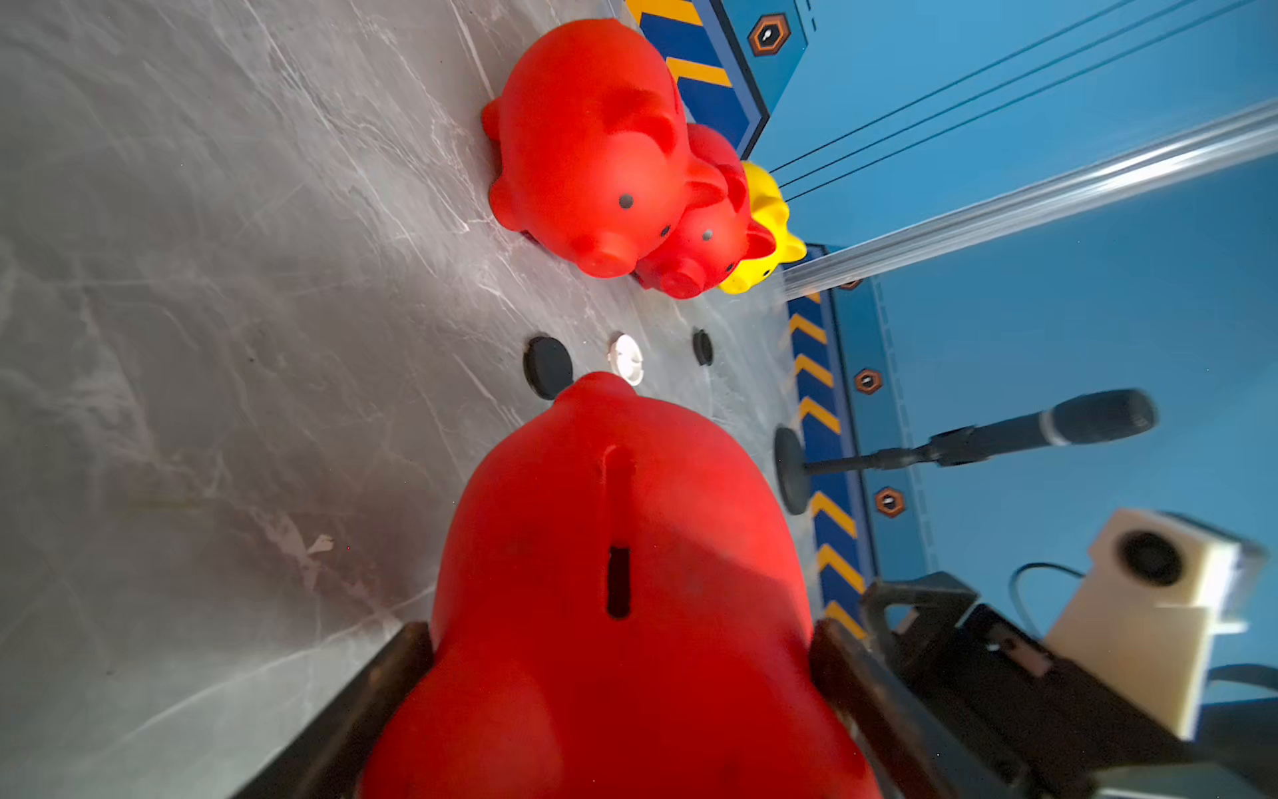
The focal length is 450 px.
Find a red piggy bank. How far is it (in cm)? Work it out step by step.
Position in the image: (601, 178)
Edge pixels: (501, 223), (674, 83)
Span in the image = sqrt((674 - 501)**2 + (223 - 83)**2) = 223 px
True span ~ 11.2 cm
Distance = focal length * true span / span in the image = 450 * 11.2 / 223 = 22.6 cm
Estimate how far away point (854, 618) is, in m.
0.71
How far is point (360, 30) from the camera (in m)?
0.20
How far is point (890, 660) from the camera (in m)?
0.23
